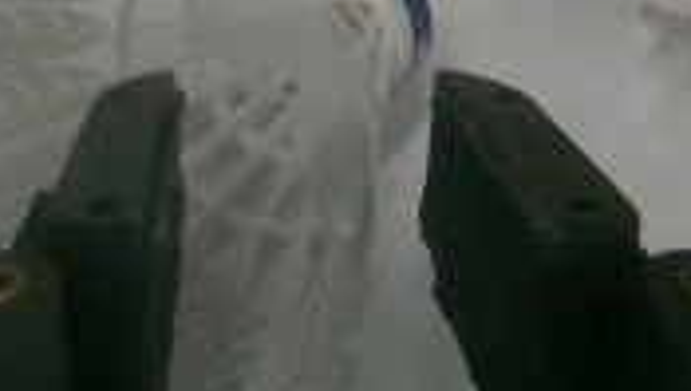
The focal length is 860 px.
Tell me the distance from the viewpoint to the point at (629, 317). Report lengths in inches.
approx. 3 in

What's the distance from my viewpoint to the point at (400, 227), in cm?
approx. 13 cm

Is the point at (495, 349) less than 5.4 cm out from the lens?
no

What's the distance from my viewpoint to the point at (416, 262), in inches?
approx. 5 in

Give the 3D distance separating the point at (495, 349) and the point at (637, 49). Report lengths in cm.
approx. 10 cm

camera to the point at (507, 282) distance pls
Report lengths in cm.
approx. 8 cm

